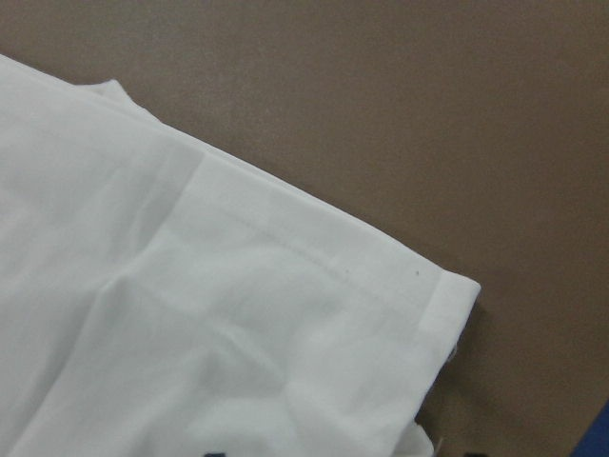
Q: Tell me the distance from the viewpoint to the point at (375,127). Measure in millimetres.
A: 192 millimetres
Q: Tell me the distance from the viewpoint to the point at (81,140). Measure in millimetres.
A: 208 millimetres
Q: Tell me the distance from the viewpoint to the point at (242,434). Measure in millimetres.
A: 161 millimetres
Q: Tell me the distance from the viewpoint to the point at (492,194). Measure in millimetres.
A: 177 millimetres
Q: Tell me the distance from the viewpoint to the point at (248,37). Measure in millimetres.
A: 214 millimetres
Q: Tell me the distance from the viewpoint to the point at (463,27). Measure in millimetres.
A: 199 millimetres
